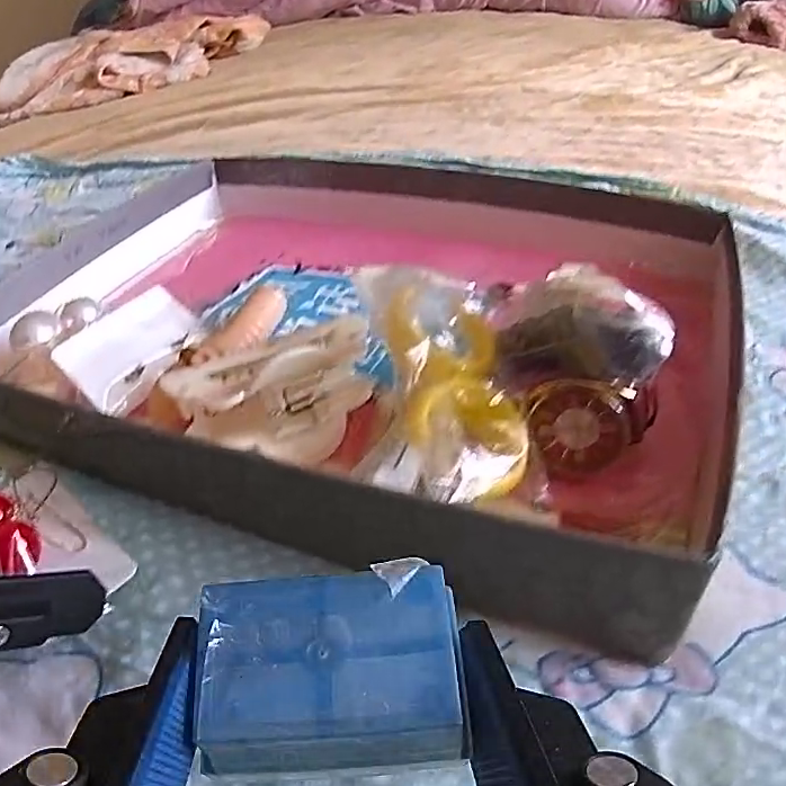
A grasp on the small blue box at (314, 670) requires a jaw opening of about 41mm.
The estimated depth of the small blue box at (314, 670) from the camera is 104mm.
